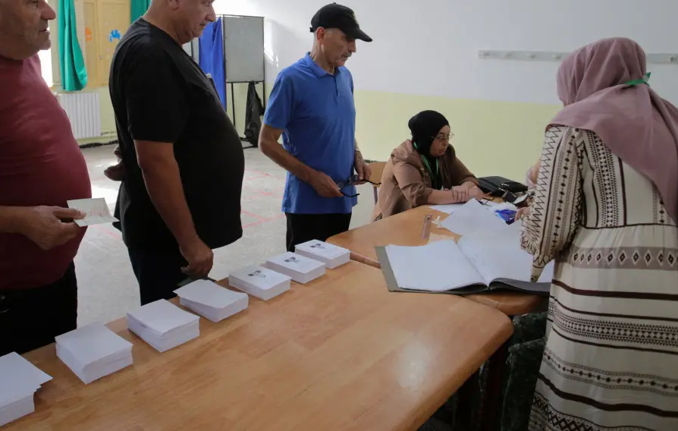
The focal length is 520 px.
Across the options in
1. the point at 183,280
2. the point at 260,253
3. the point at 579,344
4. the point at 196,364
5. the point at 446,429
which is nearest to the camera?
the point at 196,364

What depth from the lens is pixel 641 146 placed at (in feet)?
3.72

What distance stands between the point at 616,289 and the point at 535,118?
164 inches

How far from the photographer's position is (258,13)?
7375 millimetres

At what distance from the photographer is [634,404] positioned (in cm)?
124

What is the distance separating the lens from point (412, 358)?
108 centimetres

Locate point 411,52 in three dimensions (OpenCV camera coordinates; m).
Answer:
(0.80, -1.83, 5.78)

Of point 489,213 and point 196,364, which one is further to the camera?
point 489,213

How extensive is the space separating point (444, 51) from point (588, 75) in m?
4.44

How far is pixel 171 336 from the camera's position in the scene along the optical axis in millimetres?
1048

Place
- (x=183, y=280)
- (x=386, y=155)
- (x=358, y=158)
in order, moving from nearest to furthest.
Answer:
(x=183, y=280) → (x=358, y=158) → (x=386, y=155)

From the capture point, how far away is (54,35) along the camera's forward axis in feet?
21.3

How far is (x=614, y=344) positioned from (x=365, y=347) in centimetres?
56

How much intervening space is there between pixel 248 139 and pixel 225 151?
615 cm

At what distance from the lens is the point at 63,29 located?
6.27m

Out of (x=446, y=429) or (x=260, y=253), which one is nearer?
(x=446, y=429)

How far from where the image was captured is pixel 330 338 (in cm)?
114

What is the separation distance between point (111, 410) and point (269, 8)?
282 inches

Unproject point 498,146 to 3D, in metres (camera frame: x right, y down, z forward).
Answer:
(1.60, -0.70, 5.30)

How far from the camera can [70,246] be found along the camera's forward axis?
1.29 m

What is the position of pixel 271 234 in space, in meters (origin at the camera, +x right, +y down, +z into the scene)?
(-0.54, 0.15, 4.11)

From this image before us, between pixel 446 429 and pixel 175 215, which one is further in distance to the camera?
pixel 446 429

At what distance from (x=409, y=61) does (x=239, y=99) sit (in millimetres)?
3221
